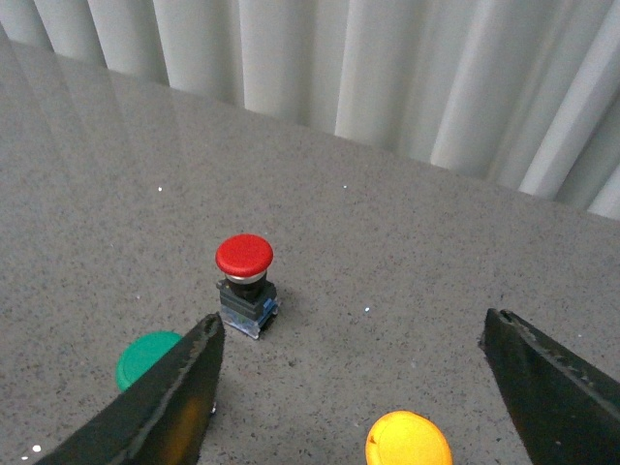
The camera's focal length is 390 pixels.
> In the camera image, which way does the gripper travel when it goes straight from the yellow button near (403, 438) over to the red-capped button near (244, 256): right or left?
left
> If the arm is centered on the yellow button near (403, 438) and needs to be centered on the red-capped button near (244, 256), does it move left or right in the camera view?
left
> To touch the red-capped button near (244, 256), would the camera have to travel farther than the yellow button near (403, 438) is from it?
yes
